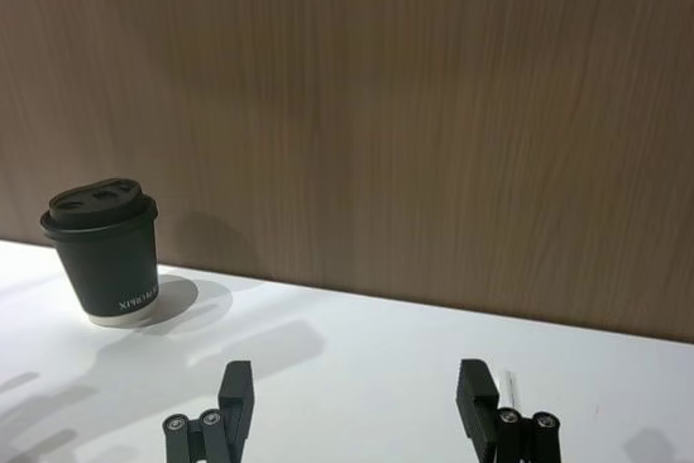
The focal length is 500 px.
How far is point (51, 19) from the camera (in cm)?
43.6
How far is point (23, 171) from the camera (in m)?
0.532
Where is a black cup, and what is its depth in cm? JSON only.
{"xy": [99, 224], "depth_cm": 37.4}
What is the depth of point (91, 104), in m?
0.464
